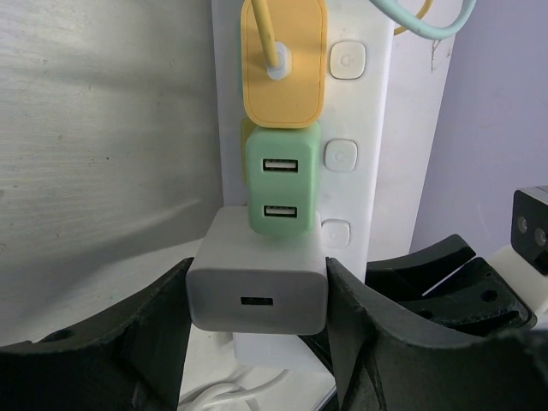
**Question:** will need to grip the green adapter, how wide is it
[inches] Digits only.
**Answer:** 1

